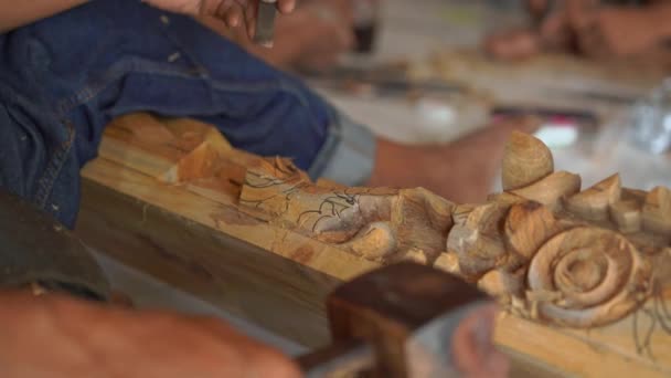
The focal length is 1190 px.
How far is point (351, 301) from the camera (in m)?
0.922
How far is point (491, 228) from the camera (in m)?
1.077
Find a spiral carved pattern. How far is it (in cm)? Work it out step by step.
Location: (587, 277)
Opposite edges: (528, 284), (650, 271)
Size in pixels = sqrt((650 - 528)^2 + (284 - 271)^2) = 123 px
Actual size ≈ 10.5 cm
Depth = focal length * actual size / size in pixels = 1190 * 10.5 / 123 = 101.6 cm
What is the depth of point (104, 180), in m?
1.253
